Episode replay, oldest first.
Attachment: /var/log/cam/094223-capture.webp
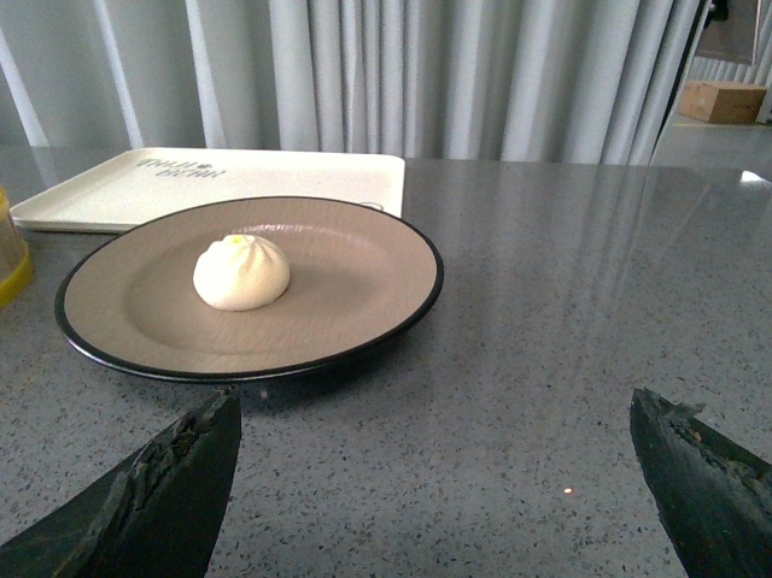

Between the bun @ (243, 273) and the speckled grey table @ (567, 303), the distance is 0.240 meters.
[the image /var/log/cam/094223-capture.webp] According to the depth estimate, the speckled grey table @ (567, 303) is 0.369 meters from the camera.
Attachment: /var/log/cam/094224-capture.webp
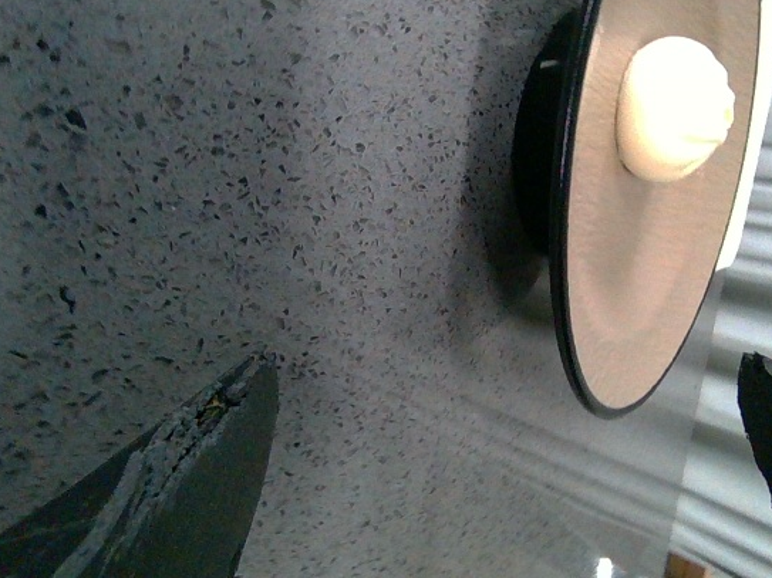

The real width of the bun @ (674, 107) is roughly 0.046 meters.
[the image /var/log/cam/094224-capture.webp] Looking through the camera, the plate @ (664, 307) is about 0.288 meters away.
